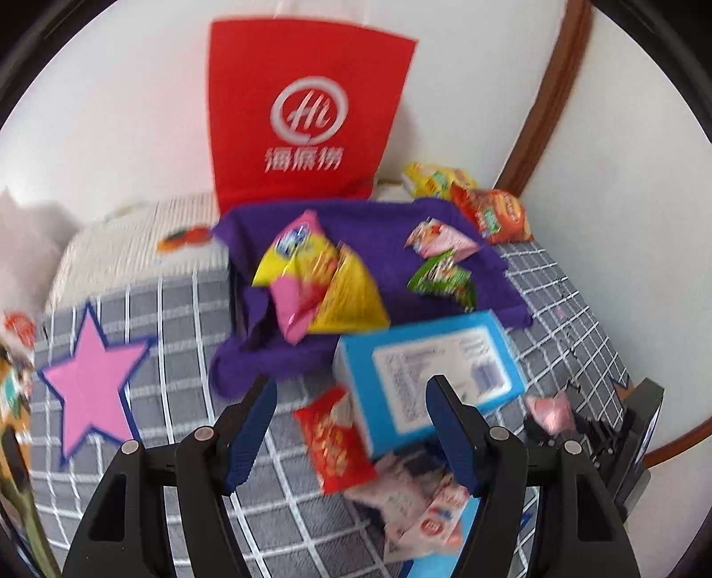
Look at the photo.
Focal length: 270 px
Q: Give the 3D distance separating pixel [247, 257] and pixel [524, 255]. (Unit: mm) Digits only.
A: 466
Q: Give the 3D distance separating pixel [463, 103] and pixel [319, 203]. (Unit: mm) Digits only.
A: 380
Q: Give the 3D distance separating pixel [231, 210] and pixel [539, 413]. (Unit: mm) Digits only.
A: 428
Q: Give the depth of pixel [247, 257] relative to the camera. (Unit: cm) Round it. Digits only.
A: 27
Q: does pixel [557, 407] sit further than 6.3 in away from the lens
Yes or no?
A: yes
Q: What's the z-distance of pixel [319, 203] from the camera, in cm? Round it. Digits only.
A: 33
